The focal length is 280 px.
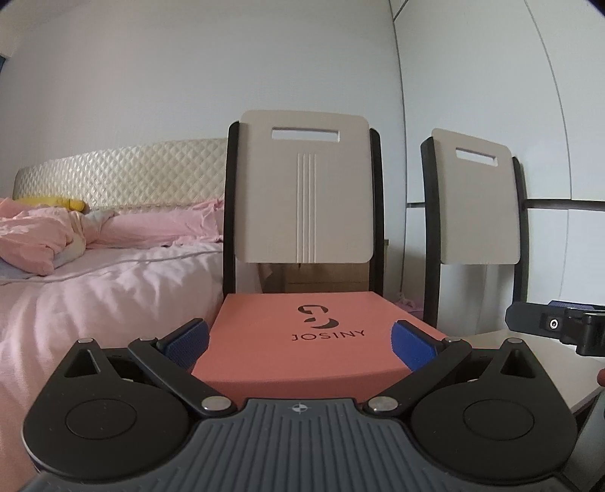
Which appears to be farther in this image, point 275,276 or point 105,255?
point 275,276

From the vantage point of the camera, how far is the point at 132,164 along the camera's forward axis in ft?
4.036

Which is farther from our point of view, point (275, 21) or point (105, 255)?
point (275, 21)

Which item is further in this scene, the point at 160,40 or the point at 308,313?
the point at 160,40

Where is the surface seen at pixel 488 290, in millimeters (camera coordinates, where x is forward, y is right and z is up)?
(797, 636, -120)

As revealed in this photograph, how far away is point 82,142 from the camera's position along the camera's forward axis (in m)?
1.260

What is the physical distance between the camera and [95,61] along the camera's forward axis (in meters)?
1.189

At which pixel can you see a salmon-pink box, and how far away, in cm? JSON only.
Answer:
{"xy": [303, 341], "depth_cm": 32.3}

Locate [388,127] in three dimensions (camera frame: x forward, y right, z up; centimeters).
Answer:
(140.8, 49.1, 70.1)

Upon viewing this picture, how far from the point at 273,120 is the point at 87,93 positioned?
1.647 metres

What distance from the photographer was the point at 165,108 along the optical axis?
1.296m

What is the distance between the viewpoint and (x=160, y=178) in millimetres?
1246

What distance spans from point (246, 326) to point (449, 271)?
973 mm

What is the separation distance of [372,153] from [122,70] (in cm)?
169.3

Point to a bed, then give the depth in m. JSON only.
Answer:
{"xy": [106, 280], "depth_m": 0.358}

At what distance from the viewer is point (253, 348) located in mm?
294

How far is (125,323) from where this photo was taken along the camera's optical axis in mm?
257

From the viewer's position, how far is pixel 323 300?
0.502 metres

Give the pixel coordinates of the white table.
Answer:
(545, 363)

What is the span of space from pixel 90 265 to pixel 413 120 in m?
1.529
